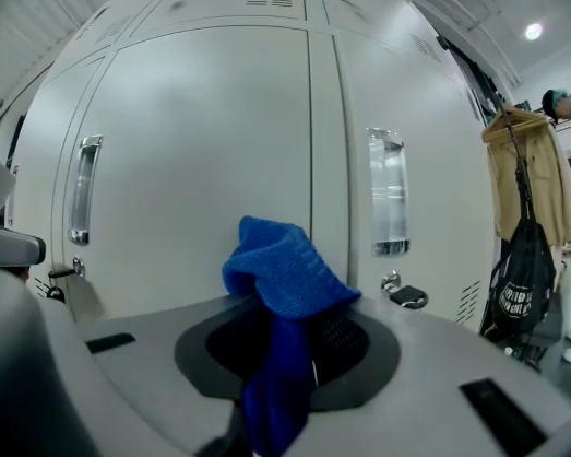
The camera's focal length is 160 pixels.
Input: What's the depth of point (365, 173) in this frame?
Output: Roughly 124 millimeters.
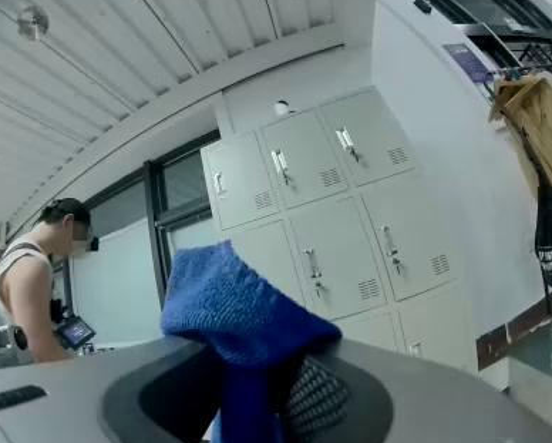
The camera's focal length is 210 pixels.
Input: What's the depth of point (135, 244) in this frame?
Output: Roughly 1885 millimeters.
